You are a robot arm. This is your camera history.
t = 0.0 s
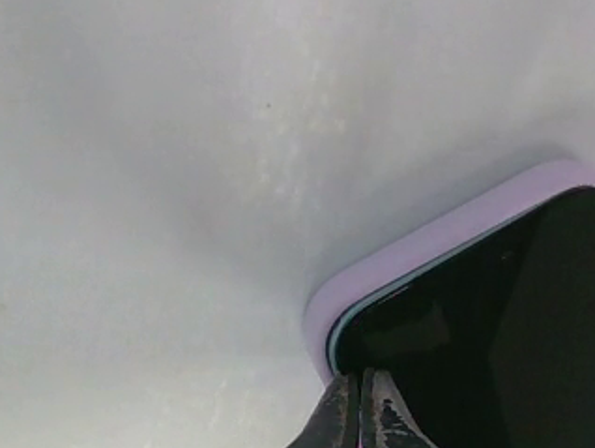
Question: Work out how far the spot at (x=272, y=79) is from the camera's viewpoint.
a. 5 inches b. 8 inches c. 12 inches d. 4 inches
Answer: a.

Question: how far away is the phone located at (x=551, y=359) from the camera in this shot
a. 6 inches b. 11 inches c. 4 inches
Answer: a.

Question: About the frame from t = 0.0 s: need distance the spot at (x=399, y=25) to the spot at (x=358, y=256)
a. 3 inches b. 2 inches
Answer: b.

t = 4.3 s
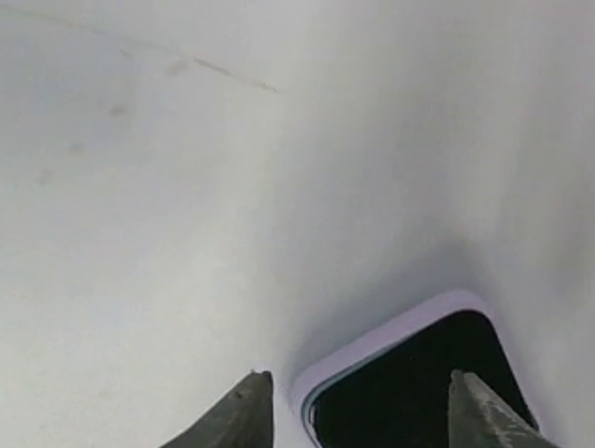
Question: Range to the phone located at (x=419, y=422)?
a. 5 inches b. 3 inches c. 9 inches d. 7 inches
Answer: c.

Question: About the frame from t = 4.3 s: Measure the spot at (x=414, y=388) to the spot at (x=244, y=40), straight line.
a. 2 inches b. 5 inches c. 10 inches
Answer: b.

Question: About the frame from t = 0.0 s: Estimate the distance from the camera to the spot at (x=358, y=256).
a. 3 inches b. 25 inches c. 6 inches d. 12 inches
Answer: c.

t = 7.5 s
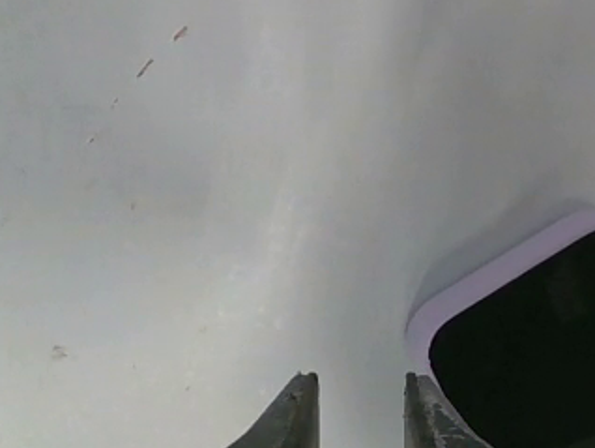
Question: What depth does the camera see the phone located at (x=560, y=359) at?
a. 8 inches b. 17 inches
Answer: a.

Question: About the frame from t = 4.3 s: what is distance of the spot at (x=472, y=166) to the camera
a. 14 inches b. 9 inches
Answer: b.

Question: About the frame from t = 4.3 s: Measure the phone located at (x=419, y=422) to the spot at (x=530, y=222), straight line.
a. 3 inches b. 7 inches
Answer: a.

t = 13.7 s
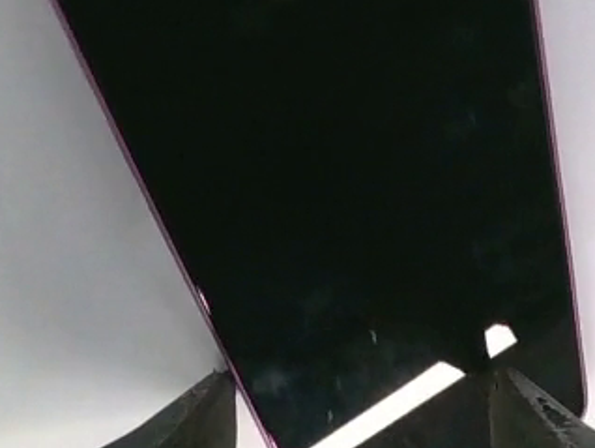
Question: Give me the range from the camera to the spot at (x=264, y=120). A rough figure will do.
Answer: 5 inches.

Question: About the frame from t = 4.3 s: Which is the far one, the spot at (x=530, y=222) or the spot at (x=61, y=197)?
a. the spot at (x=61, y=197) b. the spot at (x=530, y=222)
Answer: b.

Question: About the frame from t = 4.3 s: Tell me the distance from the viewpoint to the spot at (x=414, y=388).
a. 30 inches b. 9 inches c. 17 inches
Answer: b.

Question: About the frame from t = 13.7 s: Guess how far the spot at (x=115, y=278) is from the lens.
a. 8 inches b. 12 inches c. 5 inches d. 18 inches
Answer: c.

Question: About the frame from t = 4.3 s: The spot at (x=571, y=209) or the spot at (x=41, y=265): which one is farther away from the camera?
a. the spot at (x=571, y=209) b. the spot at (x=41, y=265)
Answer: a.

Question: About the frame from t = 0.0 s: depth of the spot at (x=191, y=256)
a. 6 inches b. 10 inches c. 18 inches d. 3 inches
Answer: a.

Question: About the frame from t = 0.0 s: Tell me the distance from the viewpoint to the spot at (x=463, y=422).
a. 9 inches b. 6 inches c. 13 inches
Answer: b.

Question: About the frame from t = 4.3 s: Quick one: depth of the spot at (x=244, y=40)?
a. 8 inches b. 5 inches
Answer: a.

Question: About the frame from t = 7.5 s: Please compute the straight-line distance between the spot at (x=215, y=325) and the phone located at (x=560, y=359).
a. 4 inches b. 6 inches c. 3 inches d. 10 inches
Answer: a.

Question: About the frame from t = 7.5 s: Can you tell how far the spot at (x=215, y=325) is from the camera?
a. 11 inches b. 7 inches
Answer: b.

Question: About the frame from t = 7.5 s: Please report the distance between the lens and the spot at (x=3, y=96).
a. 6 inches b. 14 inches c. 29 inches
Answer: a.

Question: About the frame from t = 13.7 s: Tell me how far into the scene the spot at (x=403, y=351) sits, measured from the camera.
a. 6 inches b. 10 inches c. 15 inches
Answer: a.

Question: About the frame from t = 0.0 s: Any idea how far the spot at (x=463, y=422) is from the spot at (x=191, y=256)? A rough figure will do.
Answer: 3 inches.

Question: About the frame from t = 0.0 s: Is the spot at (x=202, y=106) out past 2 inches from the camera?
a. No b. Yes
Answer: b.

